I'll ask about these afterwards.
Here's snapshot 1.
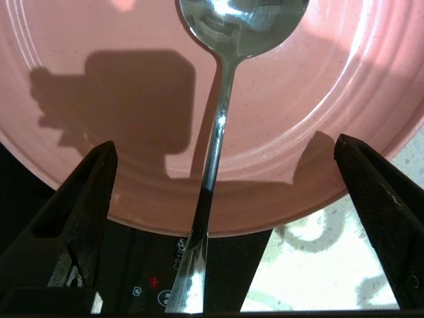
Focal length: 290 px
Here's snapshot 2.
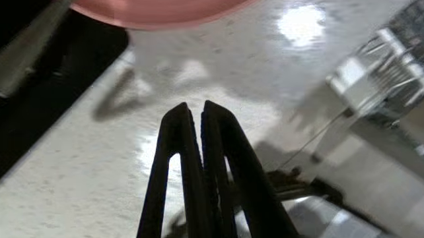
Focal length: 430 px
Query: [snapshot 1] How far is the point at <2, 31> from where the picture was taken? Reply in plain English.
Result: As far as I can tell, the point at <2, 31> is 4.2 inches from the camera.
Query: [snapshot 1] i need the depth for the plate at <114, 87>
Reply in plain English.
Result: The distance from the camera to the plate at <114, 87> is 4.9 inches.
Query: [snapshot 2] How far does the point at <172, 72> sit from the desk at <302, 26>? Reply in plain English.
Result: Between the desk at <302, 26> and the point at <172, 72>, the distance is 3.2 inches.
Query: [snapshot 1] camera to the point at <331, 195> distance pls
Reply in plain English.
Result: Looking through the camera, the point at <331, 195> is about 4.7 inches away.
